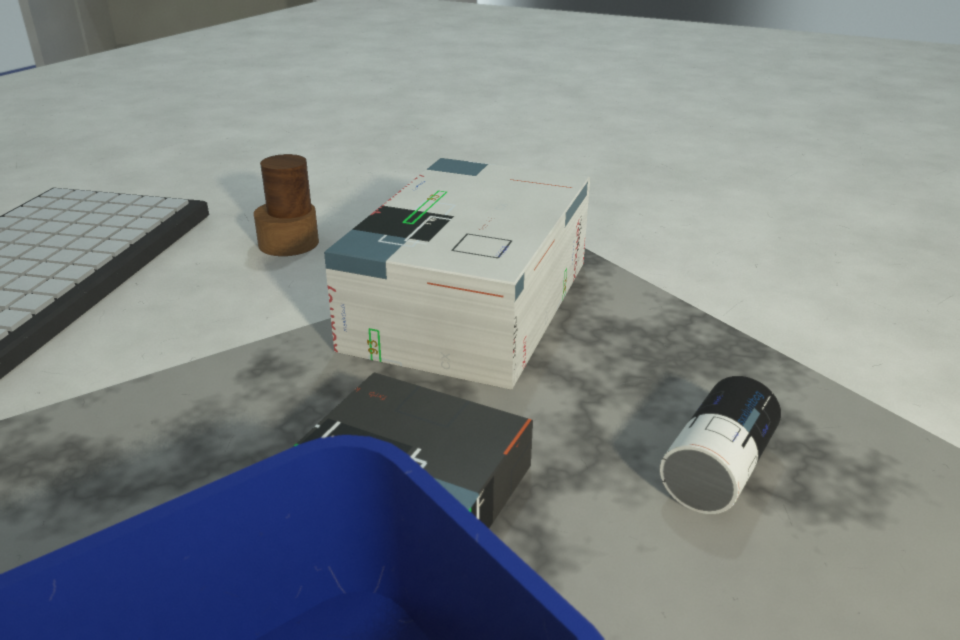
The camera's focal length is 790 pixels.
**Question:** what is distance of the box near (459,270) to the camera
**Answer:** Around 38.7 cm.

**Question:** How far from the camera would you say the cylinder near (286,186) is?
**Answer:** Around 52.6 cm.

**Question:** the depth at pixel (550,316)?
**Answer:** Around 46.3 cm.

**Question:** Quick one: depth of the battery near (721,445)?
**Answer:** Around 32.0 cm.

**Question:** More than 55 cm between the camera and pixel (21,486)?
**Answer:** No.

**Question:** What's the depth of pixel (126,214) in this frame?
**Answer:** Around 56.2 cm.

